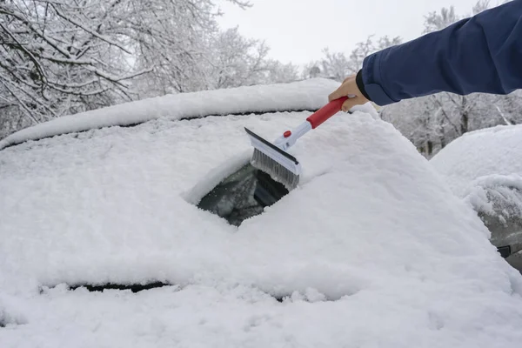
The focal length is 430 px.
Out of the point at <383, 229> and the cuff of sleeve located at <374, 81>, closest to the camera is the point at <383, 229>.
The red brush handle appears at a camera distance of 108.1 centimeters.
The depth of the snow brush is 103.8 centimeters.
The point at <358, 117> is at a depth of 112.4 centimeters.
